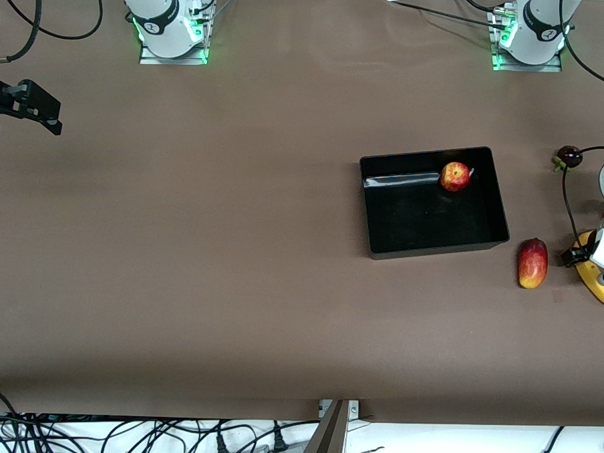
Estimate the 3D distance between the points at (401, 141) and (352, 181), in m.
0.177
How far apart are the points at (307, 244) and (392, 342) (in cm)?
31.2
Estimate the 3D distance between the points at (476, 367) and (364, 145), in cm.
61.5
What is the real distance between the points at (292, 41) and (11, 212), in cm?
87.3
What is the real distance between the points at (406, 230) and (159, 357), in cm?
65.4
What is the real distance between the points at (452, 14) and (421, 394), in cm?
106.6
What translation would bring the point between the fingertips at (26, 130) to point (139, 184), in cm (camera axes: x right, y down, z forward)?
-5.5, 5.0, 47.7
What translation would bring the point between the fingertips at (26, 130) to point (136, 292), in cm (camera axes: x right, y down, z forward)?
-2.0, 31.6, 38.7
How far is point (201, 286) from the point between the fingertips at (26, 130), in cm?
51.2
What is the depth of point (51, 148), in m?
1.174
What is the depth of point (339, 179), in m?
1.144
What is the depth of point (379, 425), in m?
0.954
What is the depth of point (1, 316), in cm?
102.7
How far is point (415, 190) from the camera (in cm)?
113.0
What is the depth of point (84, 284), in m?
1.050
